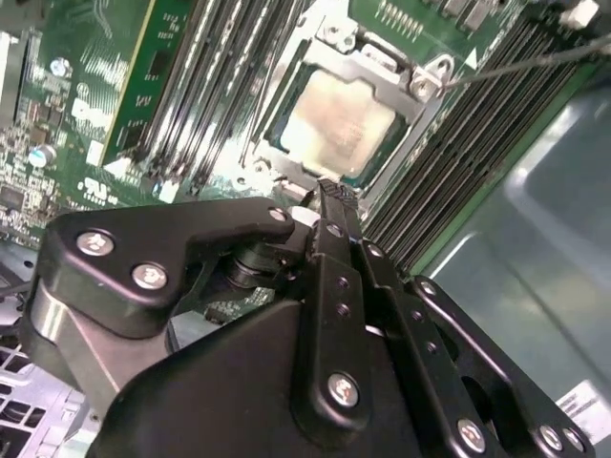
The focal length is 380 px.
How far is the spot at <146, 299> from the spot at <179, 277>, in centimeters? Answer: 0.9 centimeters
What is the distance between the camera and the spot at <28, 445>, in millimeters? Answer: 195 millimeters
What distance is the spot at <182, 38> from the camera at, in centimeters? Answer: 15.7 centimeters
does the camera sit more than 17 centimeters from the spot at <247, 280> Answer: no
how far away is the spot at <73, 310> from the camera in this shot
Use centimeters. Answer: 6.7 centimeters
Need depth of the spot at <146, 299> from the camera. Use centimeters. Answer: 6.4 centimeters
